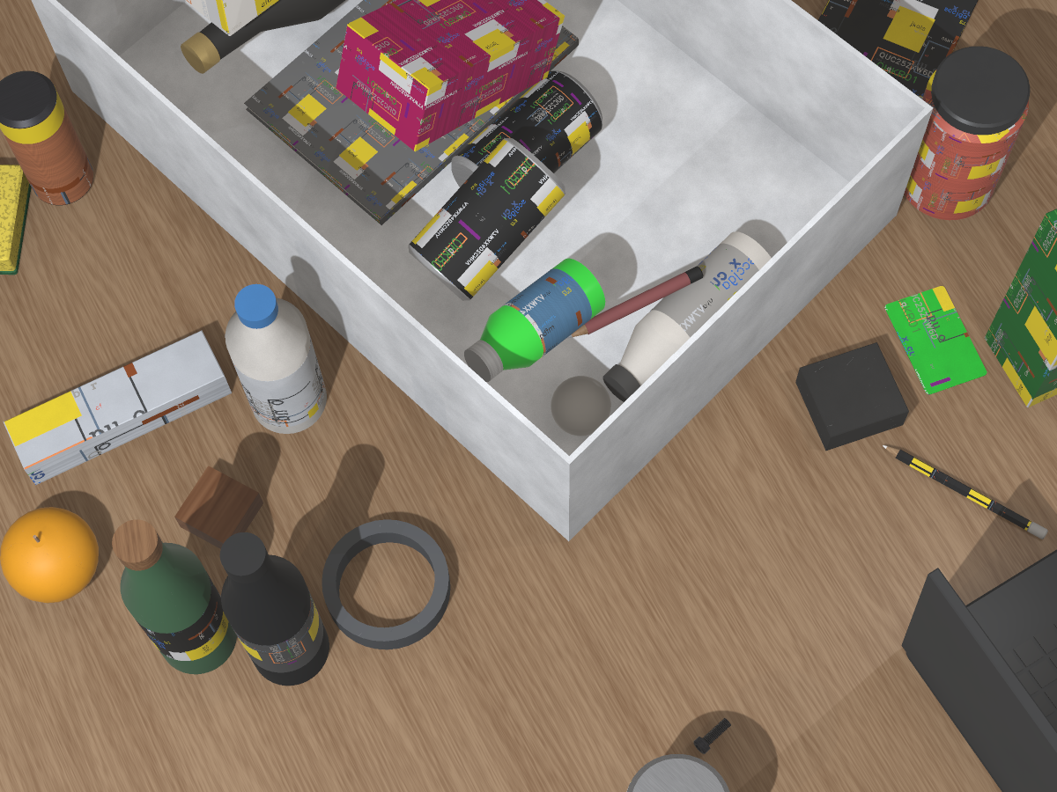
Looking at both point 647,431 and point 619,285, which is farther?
point 619,285

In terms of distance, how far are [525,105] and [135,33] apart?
364 mm

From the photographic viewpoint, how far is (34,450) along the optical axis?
1.463m

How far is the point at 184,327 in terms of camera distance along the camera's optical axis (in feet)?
5.061

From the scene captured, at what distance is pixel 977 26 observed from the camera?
1.644 m

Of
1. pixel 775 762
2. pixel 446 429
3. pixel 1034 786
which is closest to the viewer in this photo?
pixel 1034 786

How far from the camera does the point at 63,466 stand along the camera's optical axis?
148.6cm

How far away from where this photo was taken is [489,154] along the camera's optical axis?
1.522 metres

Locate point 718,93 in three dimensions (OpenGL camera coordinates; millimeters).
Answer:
(164, 262, -1618)

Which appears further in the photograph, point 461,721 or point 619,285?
point 619,285

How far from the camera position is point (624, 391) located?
4.830 feet

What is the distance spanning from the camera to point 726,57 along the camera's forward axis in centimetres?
158.6

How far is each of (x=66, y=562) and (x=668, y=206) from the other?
0.573 meters

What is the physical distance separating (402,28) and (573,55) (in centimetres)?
22.6

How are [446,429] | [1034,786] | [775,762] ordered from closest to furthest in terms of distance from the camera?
[1034,786] < [775,762] < [446,429]

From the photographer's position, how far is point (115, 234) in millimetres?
1578

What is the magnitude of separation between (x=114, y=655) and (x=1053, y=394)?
2.524 ft

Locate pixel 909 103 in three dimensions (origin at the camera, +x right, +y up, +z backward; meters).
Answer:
(0.291, 0.224, -1.427)

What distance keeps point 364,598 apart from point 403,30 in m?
0.444

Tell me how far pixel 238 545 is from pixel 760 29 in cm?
61.8

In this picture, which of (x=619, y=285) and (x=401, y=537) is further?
(x=619, y=285)

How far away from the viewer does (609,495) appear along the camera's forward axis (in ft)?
4.802

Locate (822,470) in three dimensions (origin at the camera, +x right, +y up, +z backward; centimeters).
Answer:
(23.3, -5.9, -148.4)
